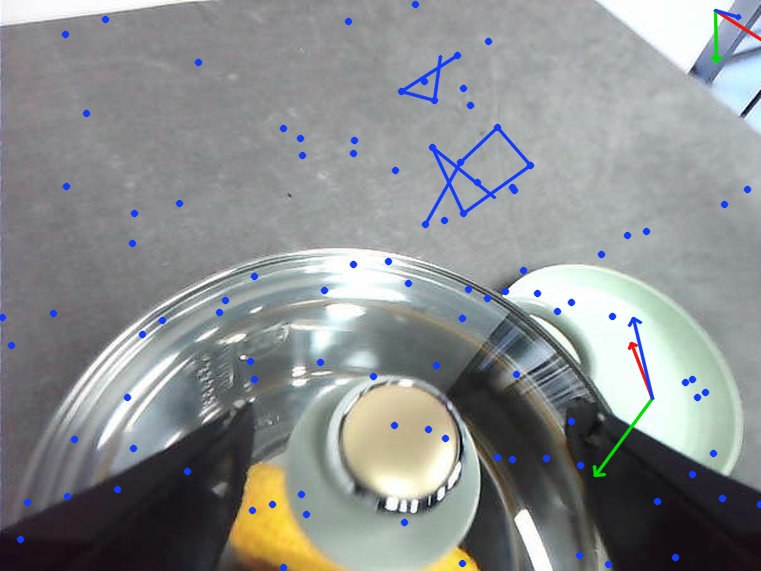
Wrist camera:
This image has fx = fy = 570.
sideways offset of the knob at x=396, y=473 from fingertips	0.6 centimeters to the left
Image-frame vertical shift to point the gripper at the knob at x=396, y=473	down
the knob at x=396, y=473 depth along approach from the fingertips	4.3 centimeters
